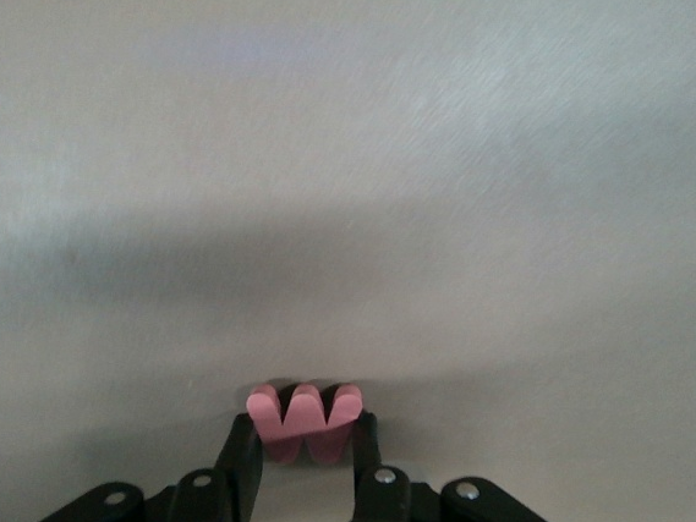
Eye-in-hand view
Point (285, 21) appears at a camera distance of 14.0 centimeters.
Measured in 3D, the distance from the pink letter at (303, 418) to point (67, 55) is 13.1 centimeters.
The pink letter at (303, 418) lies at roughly 14.3 centimeters from the camera.
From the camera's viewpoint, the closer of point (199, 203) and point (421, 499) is point (421, 499).
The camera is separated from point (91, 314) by 15.2 centimeters.
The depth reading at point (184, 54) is 14.1 centimeters.
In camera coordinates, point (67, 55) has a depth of 14.0 centimeters.
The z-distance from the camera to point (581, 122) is 14.5 centimeters.
